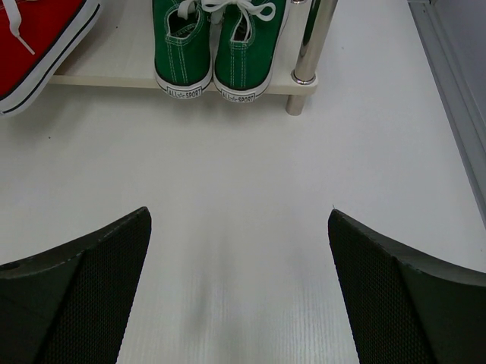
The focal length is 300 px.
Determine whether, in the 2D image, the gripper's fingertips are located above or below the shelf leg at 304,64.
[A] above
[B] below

B

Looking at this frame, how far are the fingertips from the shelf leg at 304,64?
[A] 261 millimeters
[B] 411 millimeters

A

